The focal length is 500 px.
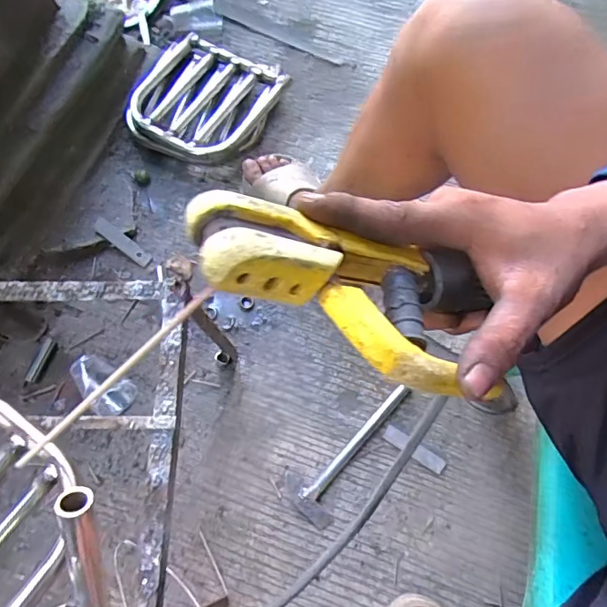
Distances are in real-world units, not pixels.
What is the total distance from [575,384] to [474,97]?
0.807ft

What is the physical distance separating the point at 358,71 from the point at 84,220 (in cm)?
62.5

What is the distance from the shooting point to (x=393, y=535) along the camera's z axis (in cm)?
72.5

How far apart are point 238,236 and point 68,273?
0.802 metres

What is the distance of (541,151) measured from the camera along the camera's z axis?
1.206ft

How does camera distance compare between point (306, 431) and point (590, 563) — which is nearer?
point (590, 563)

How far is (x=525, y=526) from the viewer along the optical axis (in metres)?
0.716

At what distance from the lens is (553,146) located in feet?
1.190

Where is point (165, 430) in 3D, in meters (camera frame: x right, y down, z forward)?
(-0.140, 0.129, 0.502)

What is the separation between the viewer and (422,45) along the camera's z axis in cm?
38.4

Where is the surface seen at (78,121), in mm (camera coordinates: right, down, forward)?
(-404, -328, 892)

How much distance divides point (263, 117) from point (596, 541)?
0.806 metres

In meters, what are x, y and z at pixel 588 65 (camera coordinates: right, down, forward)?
(0.201, -0.167, 0.349)

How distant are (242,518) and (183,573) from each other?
0.110 meters

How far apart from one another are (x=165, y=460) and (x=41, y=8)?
762mm

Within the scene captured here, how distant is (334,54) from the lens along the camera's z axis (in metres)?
1.051

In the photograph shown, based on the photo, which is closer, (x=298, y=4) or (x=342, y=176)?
(x=342, y=176)

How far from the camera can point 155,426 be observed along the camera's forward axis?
1.652 feet

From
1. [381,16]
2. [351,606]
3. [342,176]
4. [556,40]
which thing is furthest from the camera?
[381,16]

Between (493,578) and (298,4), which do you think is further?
(298,4)

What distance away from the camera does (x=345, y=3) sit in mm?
1090

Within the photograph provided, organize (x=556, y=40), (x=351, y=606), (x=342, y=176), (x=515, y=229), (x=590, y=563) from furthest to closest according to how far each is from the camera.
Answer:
(x=351, y=606)
(x=342, y=176)
(x=590, y=563)
(x=556, y=40)
(x=515, y=229)

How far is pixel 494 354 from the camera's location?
0.226m
